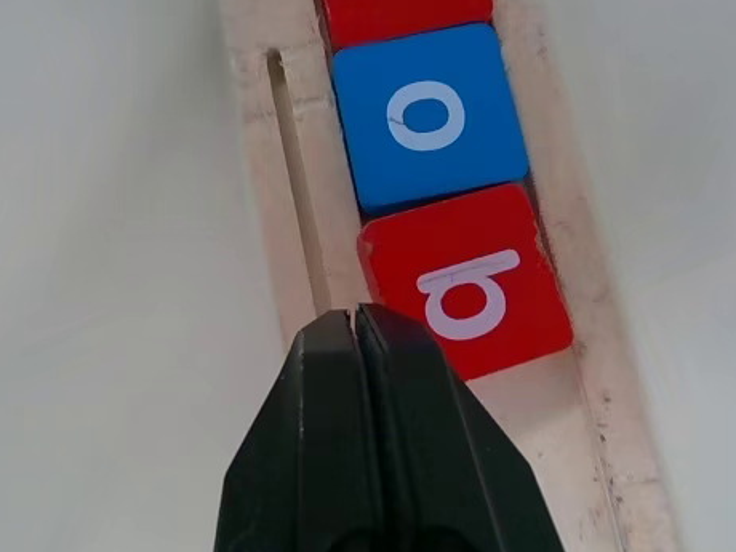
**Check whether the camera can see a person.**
No.

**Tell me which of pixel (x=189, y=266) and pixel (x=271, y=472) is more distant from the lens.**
pixel (x=189, y=266)

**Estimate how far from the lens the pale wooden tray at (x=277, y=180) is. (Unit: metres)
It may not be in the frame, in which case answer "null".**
0.120

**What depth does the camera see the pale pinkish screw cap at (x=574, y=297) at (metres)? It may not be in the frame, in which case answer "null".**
null

